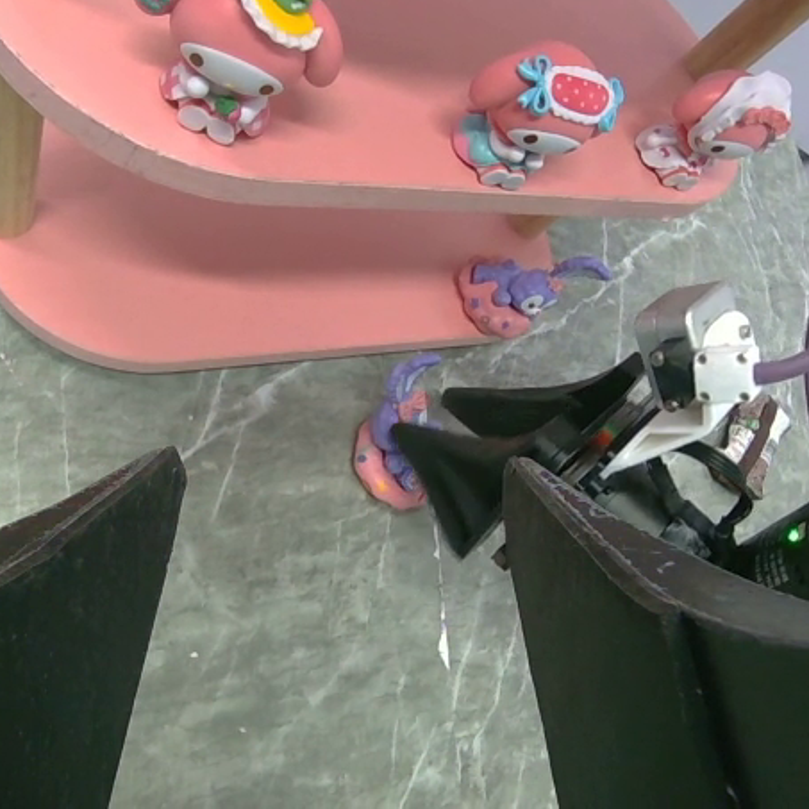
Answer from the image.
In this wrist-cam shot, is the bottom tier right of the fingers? no
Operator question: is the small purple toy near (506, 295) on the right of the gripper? yes
